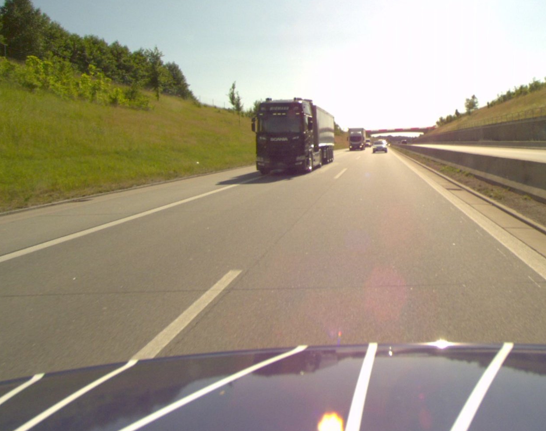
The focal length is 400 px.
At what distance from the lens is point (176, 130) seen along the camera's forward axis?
33858 millimetres

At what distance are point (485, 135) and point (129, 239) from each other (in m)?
68.1

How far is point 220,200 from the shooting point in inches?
505

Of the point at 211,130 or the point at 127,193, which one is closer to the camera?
the point at 127,193

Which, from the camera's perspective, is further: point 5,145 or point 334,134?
point 334,134

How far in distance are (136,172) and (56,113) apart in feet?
26.3

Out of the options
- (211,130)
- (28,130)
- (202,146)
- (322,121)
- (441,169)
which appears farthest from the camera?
(211,130)

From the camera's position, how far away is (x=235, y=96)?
226ft

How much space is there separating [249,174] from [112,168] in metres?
6.19

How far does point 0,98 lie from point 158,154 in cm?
778

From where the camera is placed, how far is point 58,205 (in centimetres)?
1423

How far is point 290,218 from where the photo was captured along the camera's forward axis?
30.0 ft

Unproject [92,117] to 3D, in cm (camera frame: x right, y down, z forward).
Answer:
(-1075, -629, 2781)

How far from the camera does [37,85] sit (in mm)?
27958

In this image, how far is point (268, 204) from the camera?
37.6 feet

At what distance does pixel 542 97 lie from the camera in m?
58.2

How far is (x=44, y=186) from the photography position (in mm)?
15747

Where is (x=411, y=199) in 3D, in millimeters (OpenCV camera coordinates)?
(3672, -362, 10136)

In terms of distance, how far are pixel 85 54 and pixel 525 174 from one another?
55820 millimetres

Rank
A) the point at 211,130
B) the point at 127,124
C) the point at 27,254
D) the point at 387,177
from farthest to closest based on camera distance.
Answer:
the point at 211,130
the point at 127,124
the point at 387,177
the point at 27,254

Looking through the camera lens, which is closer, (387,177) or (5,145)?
(387,177)

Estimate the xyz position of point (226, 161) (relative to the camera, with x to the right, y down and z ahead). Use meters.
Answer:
(-2.97, -3.93, 30.00)

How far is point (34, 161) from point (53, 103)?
11285 mm
